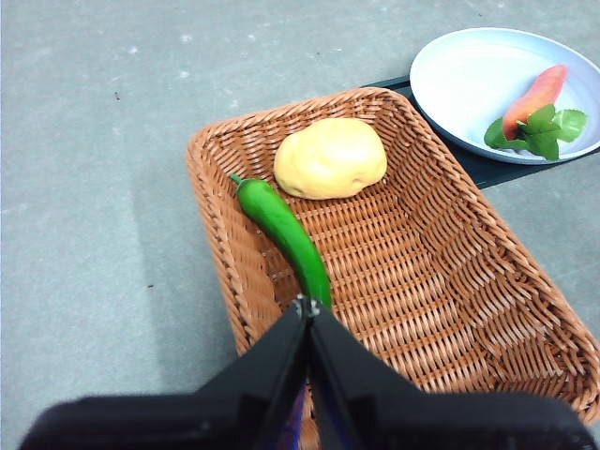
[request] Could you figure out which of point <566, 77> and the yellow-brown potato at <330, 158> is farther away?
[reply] Point <566, 77> sits farther back.
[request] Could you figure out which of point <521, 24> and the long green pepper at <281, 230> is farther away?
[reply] Point <521, 24> sits farther back.
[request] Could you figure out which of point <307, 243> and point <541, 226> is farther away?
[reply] Point <541, 226> sits farther back.
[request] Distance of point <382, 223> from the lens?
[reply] Looks like 358 mm.
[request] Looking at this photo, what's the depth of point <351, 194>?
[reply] 351 mm or so.
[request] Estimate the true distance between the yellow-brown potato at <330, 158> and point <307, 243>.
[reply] Just about 69 mm.
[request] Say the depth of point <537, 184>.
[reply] It's about 395 mm away.
